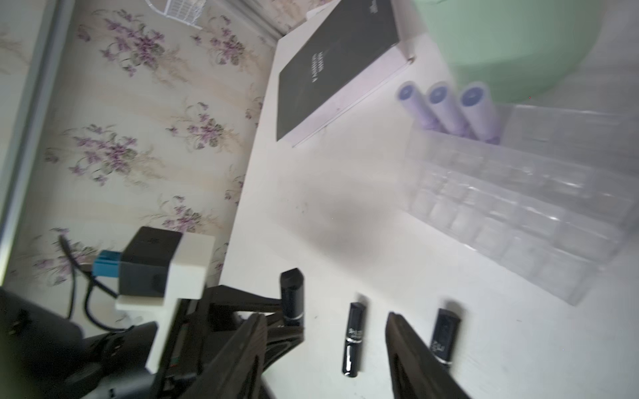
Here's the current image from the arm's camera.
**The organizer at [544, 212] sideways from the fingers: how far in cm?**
Right by 17.9 cm

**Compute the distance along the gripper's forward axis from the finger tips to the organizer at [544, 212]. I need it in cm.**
About 9.6 cm

